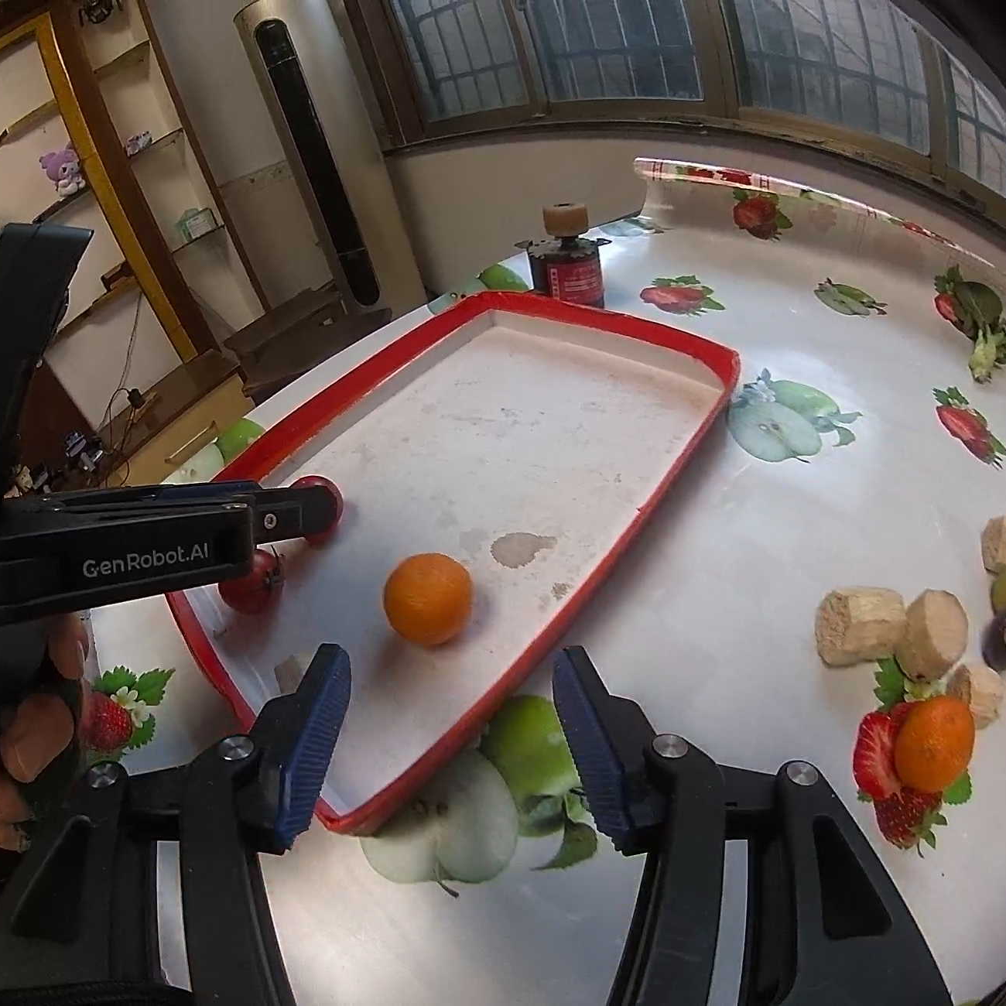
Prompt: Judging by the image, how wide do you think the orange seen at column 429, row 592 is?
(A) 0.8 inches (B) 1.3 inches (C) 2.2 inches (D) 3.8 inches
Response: B

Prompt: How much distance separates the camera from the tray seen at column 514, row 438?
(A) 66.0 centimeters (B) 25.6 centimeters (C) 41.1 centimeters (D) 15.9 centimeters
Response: B

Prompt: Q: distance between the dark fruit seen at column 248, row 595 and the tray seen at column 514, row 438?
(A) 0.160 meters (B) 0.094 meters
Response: A

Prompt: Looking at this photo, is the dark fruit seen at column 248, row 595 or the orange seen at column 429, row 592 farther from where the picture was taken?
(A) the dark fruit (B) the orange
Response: A

